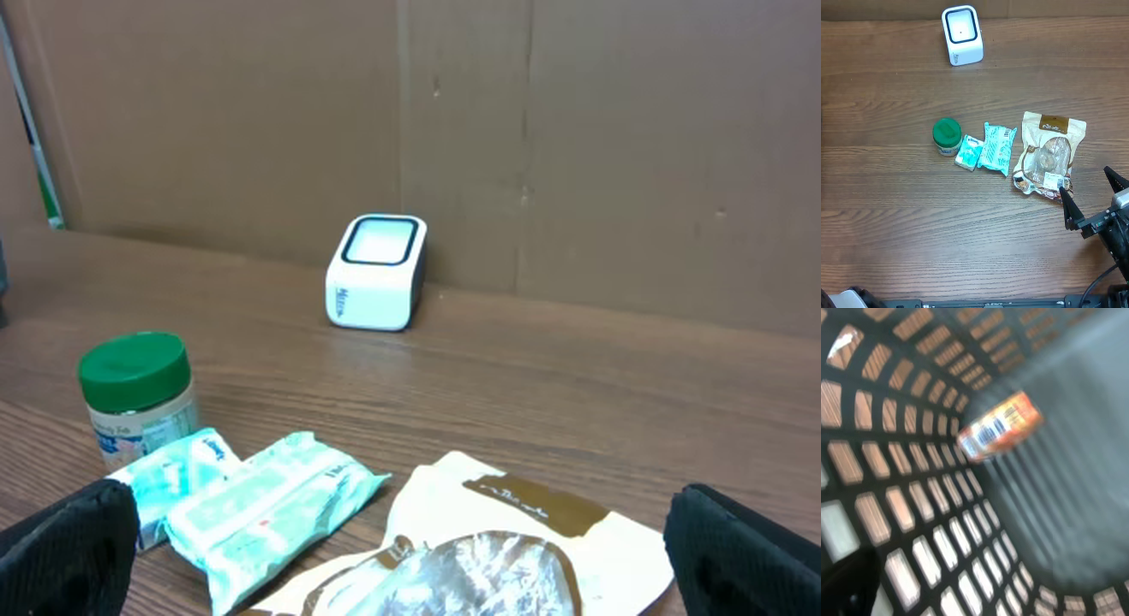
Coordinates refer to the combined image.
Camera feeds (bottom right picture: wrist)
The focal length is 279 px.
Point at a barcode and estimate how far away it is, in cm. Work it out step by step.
Pixel: (1000, 427)
Edges: (978, 440), (1002, 422)
Size in pixels = sqrt((1002 - 978)**2 + (440 - 422)**2) = 30 px
Real size ~ 2.6 cm
Distance from the camera = focal length * real size / size in pixels = 279 * 2.6 / 30 = 24.2 cm
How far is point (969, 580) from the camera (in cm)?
19.7
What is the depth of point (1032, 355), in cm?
27.1
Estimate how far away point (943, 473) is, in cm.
23.6
